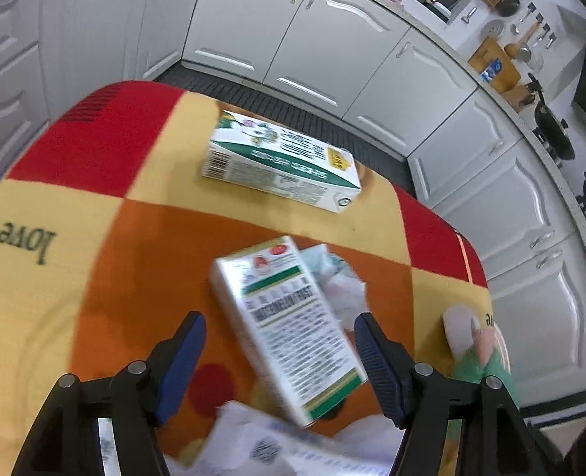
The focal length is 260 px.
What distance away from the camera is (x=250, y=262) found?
0.450 feet

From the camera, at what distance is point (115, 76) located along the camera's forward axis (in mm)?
569

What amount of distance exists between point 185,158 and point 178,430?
0.615 feet

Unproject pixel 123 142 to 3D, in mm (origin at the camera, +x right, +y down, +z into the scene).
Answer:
(-135, -81, 170)

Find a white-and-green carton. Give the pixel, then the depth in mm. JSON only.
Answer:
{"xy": [287, 332], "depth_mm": 127}

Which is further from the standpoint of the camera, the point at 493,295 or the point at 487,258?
the point at 487,258

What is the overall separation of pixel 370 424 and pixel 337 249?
13.2cm

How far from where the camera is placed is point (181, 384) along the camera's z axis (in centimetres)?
7.3

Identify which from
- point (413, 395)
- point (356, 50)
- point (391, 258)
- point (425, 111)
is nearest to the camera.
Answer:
point (413, 395)

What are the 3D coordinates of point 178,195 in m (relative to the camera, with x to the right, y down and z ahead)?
(-0.079, -0.031, 0.169)

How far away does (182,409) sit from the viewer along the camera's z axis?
0.108m

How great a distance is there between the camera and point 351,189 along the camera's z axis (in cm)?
19.2

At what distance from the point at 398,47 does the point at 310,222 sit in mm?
1180

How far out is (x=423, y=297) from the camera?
226mm

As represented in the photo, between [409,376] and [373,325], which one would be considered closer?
[409,376]

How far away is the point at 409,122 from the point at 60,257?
1482 millimetres

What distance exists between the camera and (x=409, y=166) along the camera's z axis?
1.364 metres

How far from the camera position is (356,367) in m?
0.132
